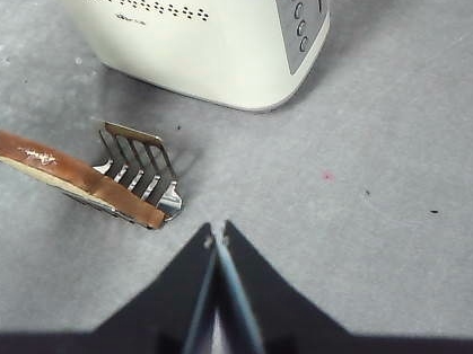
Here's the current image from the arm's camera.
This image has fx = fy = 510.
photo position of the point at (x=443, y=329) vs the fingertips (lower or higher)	Lower
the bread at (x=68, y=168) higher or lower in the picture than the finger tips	Higher
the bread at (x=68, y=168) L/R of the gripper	Left
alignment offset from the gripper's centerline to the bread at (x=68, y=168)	10.3 cm to the left, then 7.5 cm down
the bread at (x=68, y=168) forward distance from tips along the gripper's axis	21.4 cm
